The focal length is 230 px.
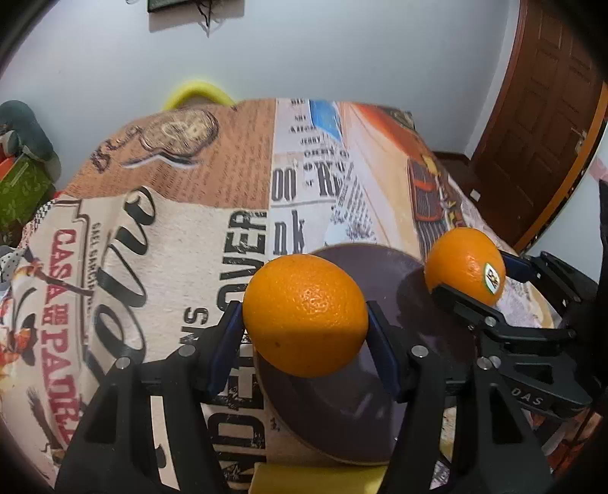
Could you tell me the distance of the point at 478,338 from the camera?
0.286 feet

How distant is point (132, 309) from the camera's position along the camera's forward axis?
0.523 feet

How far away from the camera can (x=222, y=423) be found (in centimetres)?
12.0

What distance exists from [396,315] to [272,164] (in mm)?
241

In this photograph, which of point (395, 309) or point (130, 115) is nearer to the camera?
point (395, 309)

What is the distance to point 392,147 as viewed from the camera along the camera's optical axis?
322 millimetres

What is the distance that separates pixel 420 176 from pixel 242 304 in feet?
1.01

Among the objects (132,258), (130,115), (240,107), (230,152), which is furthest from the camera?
(130,115)

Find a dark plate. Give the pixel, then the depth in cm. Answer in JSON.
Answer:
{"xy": [342, 410], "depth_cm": 13.3}

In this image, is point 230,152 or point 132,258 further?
point 230,152

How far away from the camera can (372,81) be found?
3.306 feet

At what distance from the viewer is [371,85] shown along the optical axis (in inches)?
40.39

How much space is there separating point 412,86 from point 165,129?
1416 millimetres

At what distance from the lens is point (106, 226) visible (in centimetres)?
19.4

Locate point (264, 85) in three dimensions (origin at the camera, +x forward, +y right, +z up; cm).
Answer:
(90.3, -18.6, 74.8)

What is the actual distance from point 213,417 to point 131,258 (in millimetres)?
156

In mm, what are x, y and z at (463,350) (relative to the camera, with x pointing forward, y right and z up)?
(159, 143, -95)

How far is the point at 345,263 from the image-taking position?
0.21m
